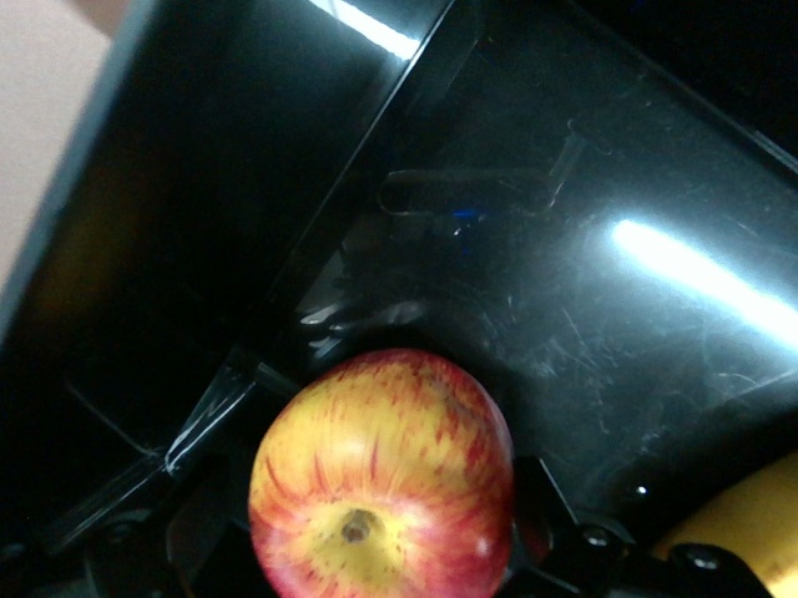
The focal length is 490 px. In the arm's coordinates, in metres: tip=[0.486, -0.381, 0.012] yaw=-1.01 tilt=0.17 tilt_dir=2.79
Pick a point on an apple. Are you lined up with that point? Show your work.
Apple: pixel (380, 486)
Where the gripper would land: (372, 486)
Offset right in the picture ≈ 0.011 m
Offset up in the picture ≈ 0.026 m
Picture right, in the arm's axes = (cos(yaw), sin(yaw)) = (cos(-1.01), sin(-1.01)) = (0.532, -0.847)
Picture up, in the arm's axes = (-sin(yaw), cos(yaw)) = (0.847, 0.532)
Move = offset right × picture right + offset up × picture up = 0.011 × (0.532, -0.847) + 0.026 × (0.847, 0.532) = (0.028, 0.005) m
New position = tip + move = (0.486, -0.381) + (0.028, 0.005) = (0.514, -0.376) m
Length of the move = √(0.028² + 0.005²) = 0.028 m
Lined up (within 0.02 m)? 0.028 ≥ 0.02, so no
